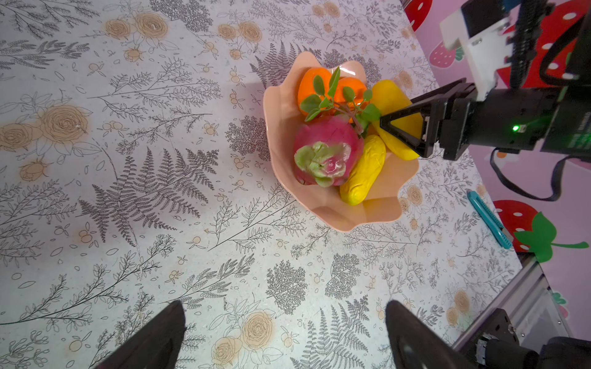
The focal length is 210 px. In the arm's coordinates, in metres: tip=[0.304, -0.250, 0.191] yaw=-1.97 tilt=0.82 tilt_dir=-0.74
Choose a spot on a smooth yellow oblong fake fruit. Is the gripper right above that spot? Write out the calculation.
Smooth yellow oblong fake fruit: at (366, 171)
Where the gripper would land: (237, 278)
Offset right in the picture ≈ 0.156 m
Offset up in the picture ≈ 0.127 m
Picture right, in the arm's axes = (cos(yaw), sin(yaw)) = (cos(-1.97), sin(-1.97)) = (-0.389, -0.921)
Picture up, in the arm's axes = (-sin(yaw), cos(yaw)) = (0.921, -0.389)
Move = offset right · picture right + offset up · picture up = 0.156 · (-0.389, -0.921) + 0.127 · (0.921, -0.389) = (0.056, -0.193) m
New position = tip + move = (0.304, -0.250) + (0.056, -0.193) = (0.360, -0.443) m
Length of the move = √(0.056² + (-0.193)²) = 0.201 m
Lined up (within 0.02 m)? 0.201 ≥ 0.02, so no
